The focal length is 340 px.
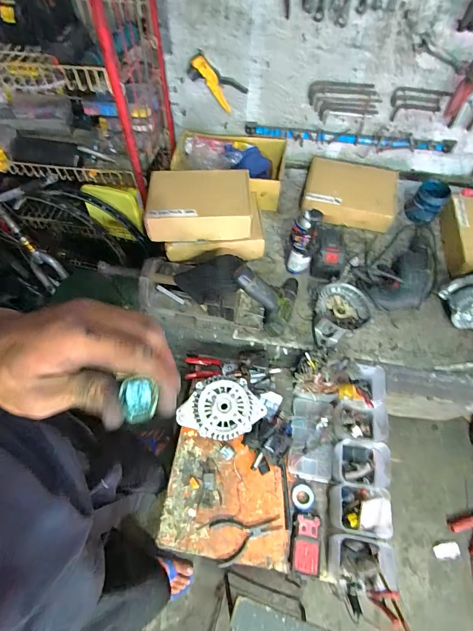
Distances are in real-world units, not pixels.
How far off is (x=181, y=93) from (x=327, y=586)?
1.63 meters

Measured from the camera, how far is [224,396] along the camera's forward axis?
28.81 inches

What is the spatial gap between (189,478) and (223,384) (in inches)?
9.66

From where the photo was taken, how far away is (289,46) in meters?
0.89

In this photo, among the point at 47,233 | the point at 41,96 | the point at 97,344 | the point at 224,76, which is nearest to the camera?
the point at 97,344

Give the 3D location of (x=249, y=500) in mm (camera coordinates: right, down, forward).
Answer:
(31, 421, 763)

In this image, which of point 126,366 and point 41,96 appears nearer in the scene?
point 126,366

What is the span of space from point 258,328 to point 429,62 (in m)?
0.81

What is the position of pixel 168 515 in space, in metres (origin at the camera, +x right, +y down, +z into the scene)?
(-0.152, 0.445, 0.746)

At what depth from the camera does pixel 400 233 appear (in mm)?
1063

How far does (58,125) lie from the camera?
1.09 metres

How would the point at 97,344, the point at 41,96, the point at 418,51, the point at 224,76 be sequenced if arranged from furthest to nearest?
the point at 41,96
the point at 224,76
the point at 418,51
the point at 97,344

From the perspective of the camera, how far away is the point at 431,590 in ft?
3.63

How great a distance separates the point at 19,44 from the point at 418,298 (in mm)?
1277

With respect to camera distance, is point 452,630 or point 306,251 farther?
point 452,630

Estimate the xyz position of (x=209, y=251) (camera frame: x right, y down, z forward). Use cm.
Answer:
(-7.5, -17.8, 93.5)

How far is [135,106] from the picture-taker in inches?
38.30

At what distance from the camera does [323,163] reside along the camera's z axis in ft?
3.76

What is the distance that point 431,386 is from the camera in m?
0.88

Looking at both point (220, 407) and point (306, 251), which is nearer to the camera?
point (220, 407)

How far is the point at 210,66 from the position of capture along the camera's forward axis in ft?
3.14

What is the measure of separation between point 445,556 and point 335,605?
41.9cm

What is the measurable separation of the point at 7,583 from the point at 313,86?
118.0 cm
